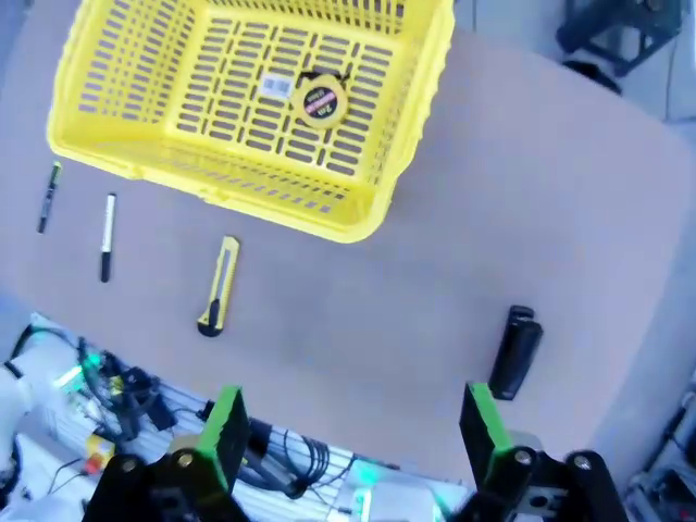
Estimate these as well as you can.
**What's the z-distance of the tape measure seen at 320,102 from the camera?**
The camera depth at the tape measure seen at 320,102 is 42.2 cm.

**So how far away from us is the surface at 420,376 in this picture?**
From the lens, the surface at 420,376 is about 50.5 cm away.

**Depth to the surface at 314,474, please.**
From the viewpoint of this photo, the surface at 314,474 is 72.1 cm away.

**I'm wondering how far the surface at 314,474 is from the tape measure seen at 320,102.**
The estimated distance from the surface at 314,474 to the tape measure seen at 320,102 is 67.3 cm.

